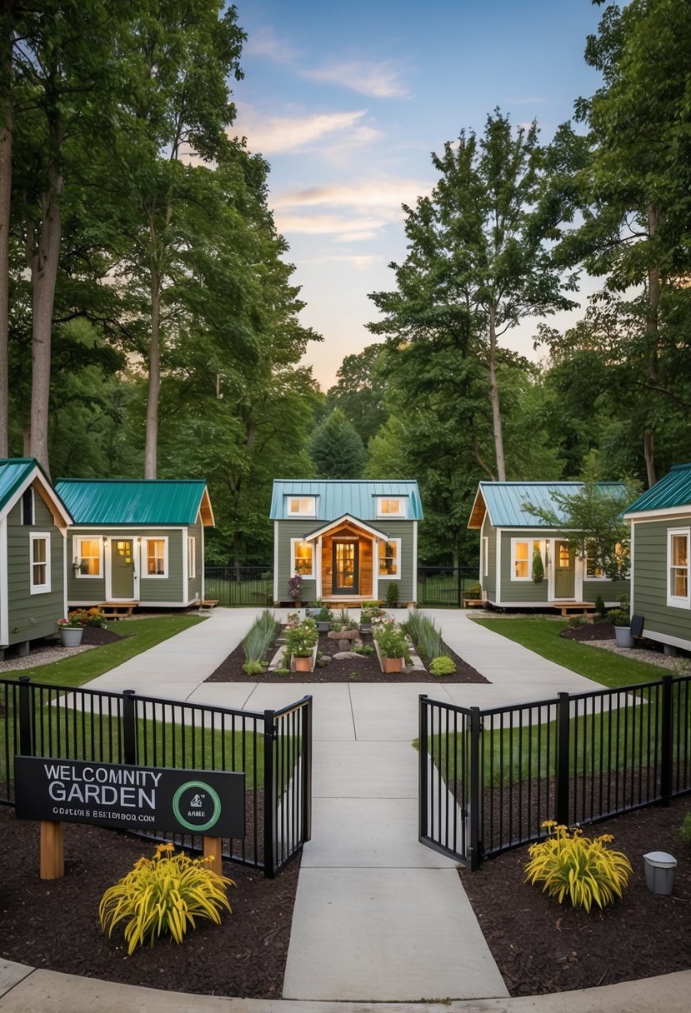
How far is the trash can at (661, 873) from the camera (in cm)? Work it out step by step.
Edge pixels: (660, 851), (660, 896)
Physical size ≈ 31.6 cm
Apparent size = 896 − 851 = 45 px
Focal length ≈ 640 px
Depth = focal length × physical size / apparent size = 640 × 31.6 / 45 = 449.4 cm
